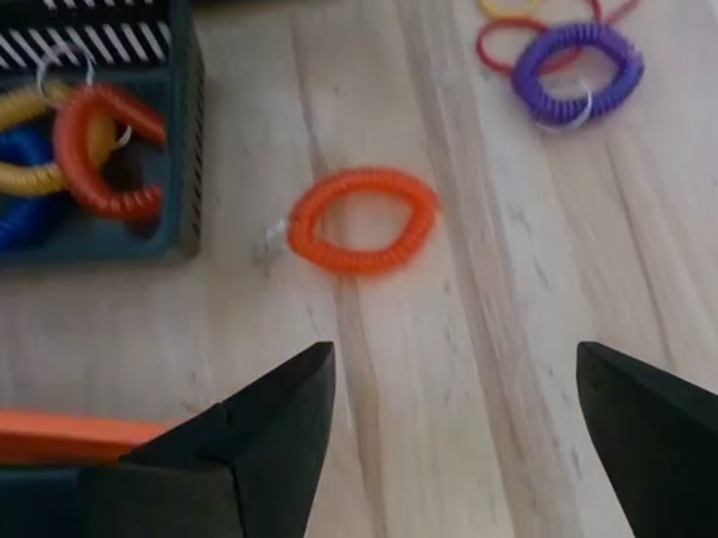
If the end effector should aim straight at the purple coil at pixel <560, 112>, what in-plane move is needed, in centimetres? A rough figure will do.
5 cm to the right, then 5 cm up.

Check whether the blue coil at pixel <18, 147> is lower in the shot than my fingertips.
No.

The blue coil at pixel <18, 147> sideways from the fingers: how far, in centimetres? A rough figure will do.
16 cm to the left.

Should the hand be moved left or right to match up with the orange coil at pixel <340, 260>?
Left.

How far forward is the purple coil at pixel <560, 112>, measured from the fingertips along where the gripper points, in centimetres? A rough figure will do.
11 cm.

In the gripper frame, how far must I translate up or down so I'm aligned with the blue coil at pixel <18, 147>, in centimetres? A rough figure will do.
4 cm up.

